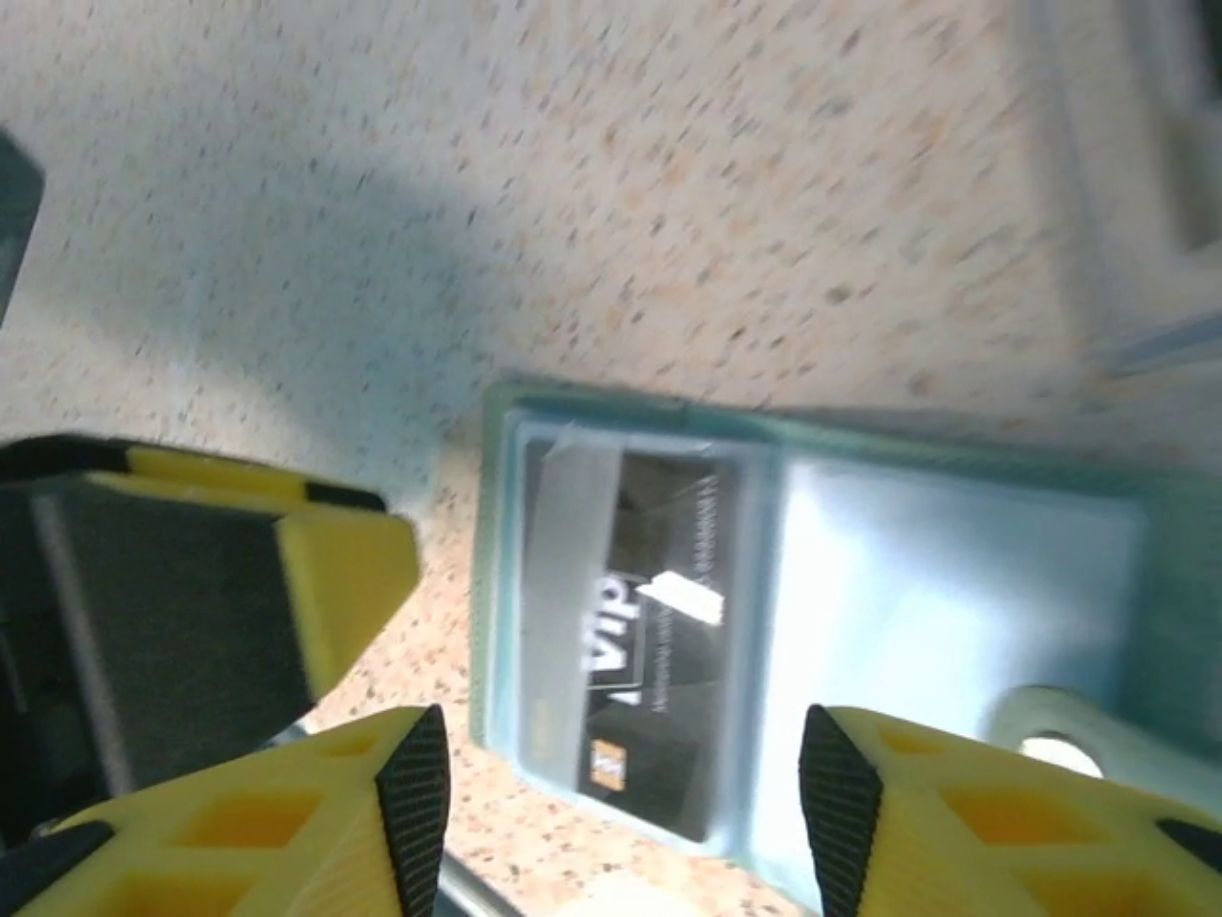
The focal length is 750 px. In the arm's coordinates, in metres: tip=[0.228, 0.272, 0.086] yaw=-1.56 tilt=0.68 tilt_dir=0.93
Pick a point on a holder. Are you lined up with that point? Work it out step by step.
Holder: pixel (955, 575)
Going straight down, the gripper lands at: (808, 617)
Offset right in the image ≈ 0.027 m
Offset up in the image ≈ 0.011 m
Image right, in the arm's axes = (cos(yaw), sin(yaw)) = (cos(-1.56), sin(-1.56)) = (0.011, -1.000)
Image up, in the arm's axes = (-sin(yaw), cos(yaw)) = (1.000, 0.011)
Move = offset right × image right + offset up × image up = 0.027 × (0.011, -1.000) + 0.011 × (1.000, 0.011) = (0.011, -0.027) m
Goal = tip + move = (0.228, 0.272) + (0.011, -0.027) = (0.239, 0.245) m
Length of the move = √(0.011² + (-0.027)²) = 0.029 m
Lined up (within 0.02 m)? 0.029 ≥ 0.02, so no
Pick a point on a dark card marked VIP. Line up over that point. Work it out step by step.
Dark card marked VIP: pixel (650, 612)
Going straight down, the gripper lands at: (808, 617)
Offset right in the image ≈ -0.035 m
Offset up in the image ≈ -0.004 m
Image right, in the arm's axes = (cos(yaw), sin(yaw)) = (cos(-1.56), sin(-1.56)) = (0.011, -1.000)
Image up, in the arm's axes = (-sin(yaw), cos(yaw)) = (1.000, 0.011)
Move = offset right × image right + offset up × image up = -0.035 × (0.011, -1.000) + (-0.004) × (1.000, 0.011) = (-0.004, 0.035) m
Goal = tip + move = (0.228, 0.272) + (-0.004, 0.035) = (0.224, 0.307) m
Length of the move = √((-0.004)² + 0.035²) = 0.035 m
Lined up already (within 0.02 m)? 0.035 ≥ 0.02, so no
